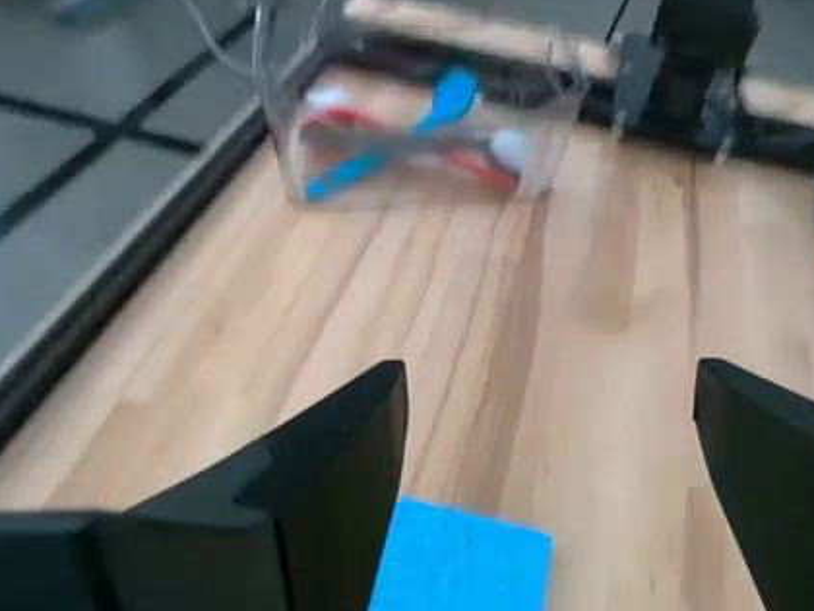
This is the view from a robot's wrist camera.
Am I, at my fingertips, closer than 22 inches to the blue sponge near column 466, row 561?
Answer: Yes.
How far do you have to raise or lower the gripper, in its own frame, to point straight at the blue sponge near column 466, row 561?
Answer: 7.5 inches down.
